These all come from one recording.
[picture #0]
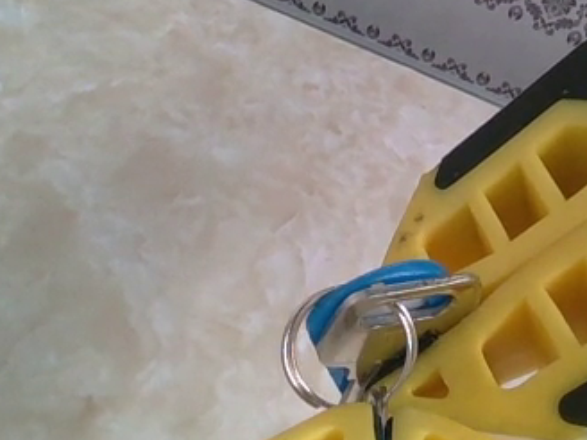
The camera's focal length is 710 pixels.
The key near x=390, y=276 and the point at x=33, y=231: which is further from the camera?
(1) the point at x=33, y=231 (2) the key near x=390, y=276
(1) the point at x=33, y=231
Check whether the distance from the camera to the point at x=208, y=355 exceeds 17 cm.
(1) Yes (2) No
(1) Yes
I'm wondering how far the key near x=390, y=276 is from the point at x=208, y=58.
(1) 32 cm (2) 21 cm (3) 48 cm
(3) 48 cm
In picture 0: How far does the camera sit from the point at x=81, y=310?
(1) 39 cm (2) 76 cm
(1) 39 cm
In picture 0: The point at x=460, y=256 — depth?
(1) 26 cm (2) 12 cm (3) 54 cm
(2) 12 cm
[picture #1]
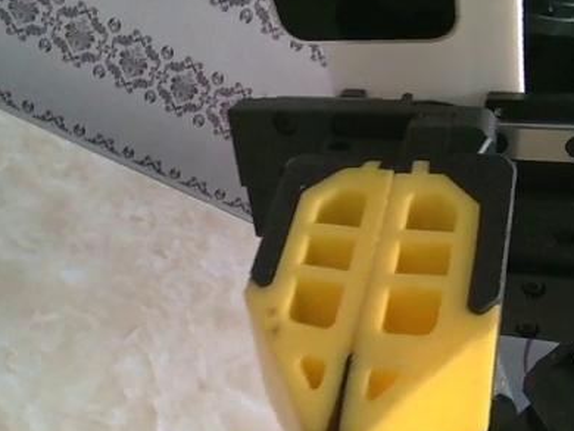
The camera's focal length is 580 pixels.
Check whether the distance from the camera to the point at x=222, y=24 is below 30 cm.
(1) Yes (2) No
(2) No
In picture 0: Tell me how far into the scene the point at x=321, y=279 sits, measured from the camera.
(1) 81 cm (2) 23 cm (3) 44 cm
(3) 44 cm
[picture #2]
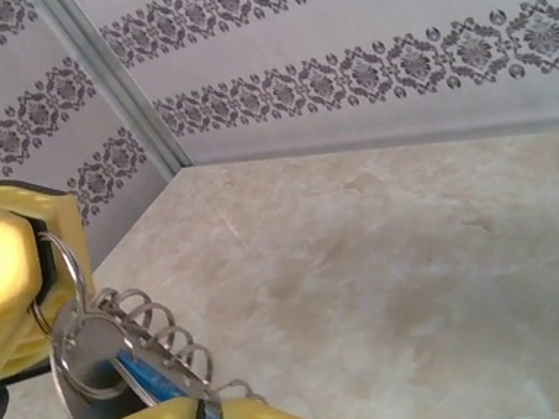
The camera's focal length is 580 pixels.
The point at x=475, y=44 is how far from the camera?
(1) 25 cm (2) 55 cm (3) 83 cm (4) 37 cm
(2) 55 cm
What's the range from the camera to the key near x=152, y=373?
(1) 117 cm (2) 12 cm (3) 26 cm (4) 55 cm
(2) 12 cm
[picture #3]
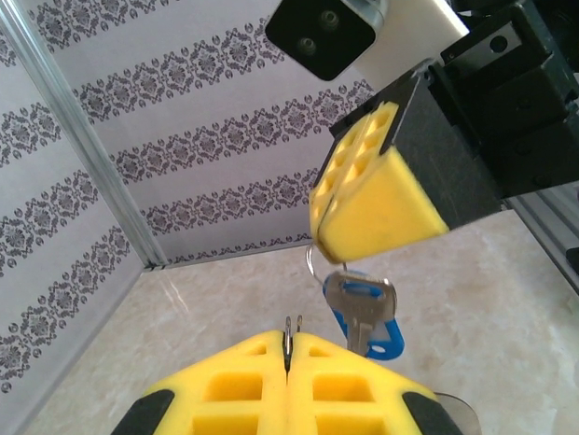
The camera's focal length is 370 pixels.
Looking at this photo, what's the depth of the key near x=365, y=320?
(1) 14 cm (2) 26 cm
(1) 14 cm
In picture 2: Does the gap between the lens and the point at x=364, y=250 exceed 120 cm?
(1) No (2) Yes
(1) No
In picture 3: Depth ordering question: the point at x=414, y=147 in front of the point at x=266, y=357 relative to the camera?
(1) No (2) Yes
(1) No
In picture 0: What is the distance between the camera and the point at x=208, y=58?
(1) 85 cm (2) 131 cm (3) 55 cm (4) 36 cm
(3) 55 cm
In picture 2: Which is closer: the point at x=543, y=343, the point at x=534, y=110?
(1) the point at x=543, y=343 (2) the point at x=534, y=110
(1) the point at x=543, y=343
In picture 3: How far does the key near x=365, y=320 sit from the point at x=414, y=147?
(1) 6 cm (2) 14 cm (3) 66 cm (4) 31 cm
(1) 6 cm
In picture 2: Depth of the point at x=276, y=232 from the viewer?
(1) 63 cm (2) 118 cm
(1) 63 cm
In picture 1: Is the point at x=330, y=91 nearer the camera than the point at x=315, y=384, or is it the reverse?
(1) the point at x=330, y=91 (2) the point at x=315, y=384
(2) the point at x=315, y=384
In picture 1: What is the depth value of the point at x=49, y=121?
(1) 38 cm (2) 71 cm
(2) 71 cm
